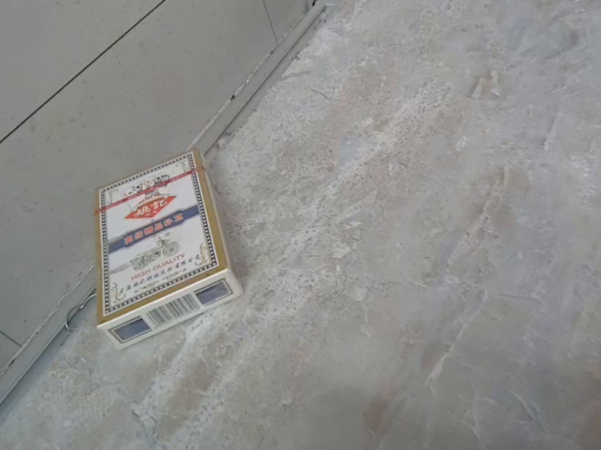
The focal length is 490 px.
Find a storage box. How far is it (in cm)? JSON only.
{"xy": [165, 263], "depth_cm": 21.7}
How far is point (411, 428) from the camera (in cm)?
17.2
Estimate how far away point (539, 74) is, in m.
0.276
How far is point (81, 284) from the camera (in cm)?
27.9
